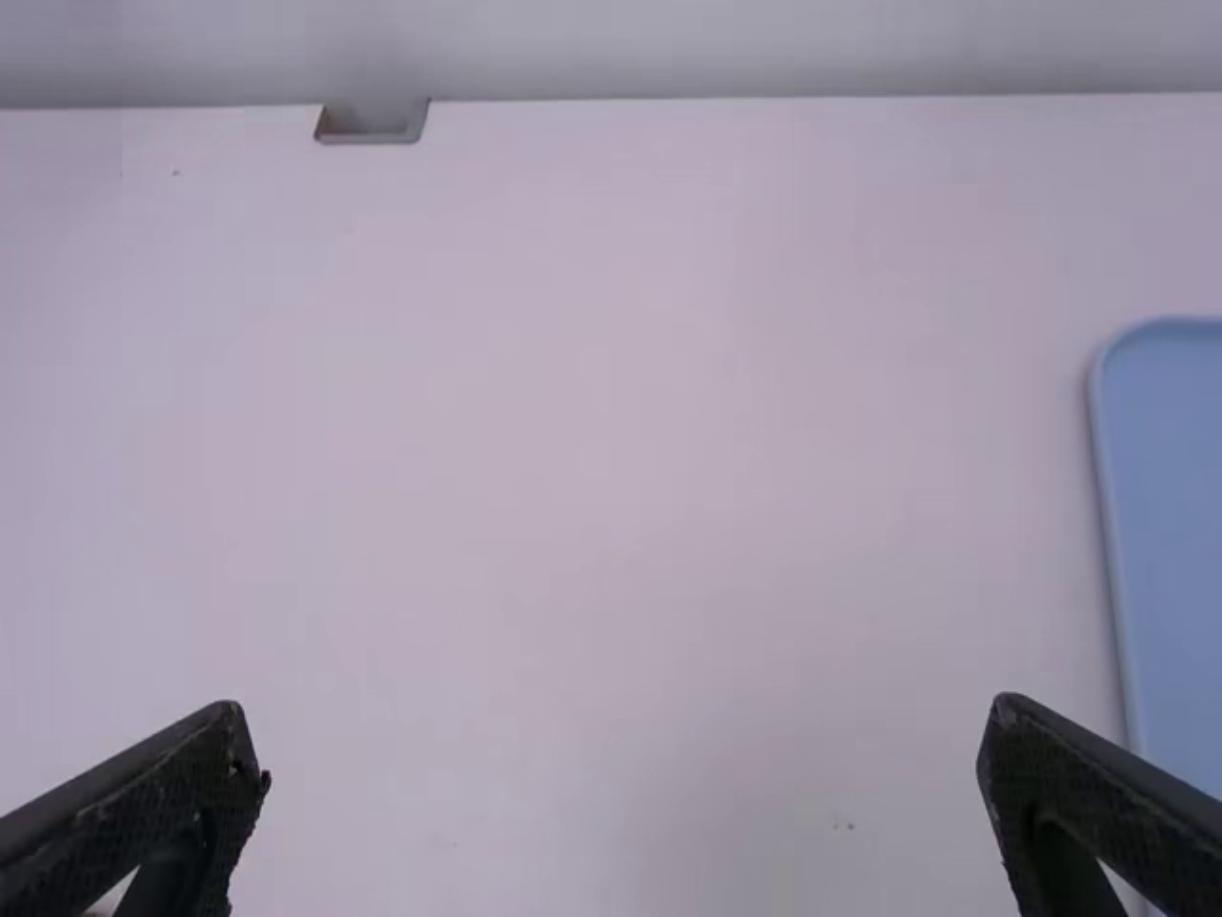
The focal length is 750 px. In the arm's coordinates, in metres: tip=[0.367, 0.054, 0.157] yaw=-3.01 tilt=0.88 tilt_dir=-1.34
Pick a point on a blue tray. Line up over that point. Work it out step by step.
Blue tray: pixel (1156, 381)
Going straight down, the gripper lands at: (684, 783)
Gap right in the image ≈ 0.199 m
Gap up in the image ≈ 0.149 m
Image right, in the arm's axes = (cos(yaw), sin(yaw)) = (cos(-3.01), sin(-3.01)) = (-0.991, -0.131)
Image up, in the arm's axes = (-sin(yaw), cos(yaw)) = (0.131, -0.991)
Move = gap right * image right + gap up * image up = 0.199 * (-0.991, -0.131) + 0.149 * (0.131, -0.991) = (-0.178, -0.174) m
Goal = tip + move = (0.367, 0.054) + (-0.178, -0.174) = (0.189, -0.120) m
Length of the move = sqrt((-0.178)^2 + (-0.174)^2) = 0.249 m
Lined up already (within 0.02 m)? 0.249 >= 0.02, so no
